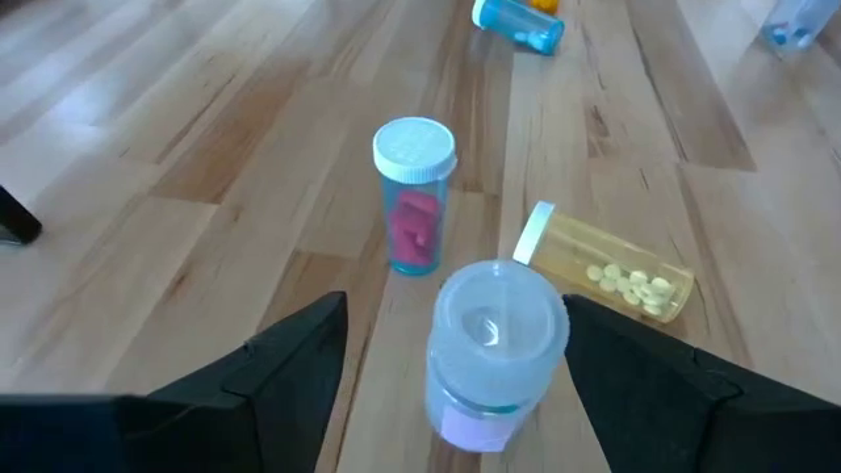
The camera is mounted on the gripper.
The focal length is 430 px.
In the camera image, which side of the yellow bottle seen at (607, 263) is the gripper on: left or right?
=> left
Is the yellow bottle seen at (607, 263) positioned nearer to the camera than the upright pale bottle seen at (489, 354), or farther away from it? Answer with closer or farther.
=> farther
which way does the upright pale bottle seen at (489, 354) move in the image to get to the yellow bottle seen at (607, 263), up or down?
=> up
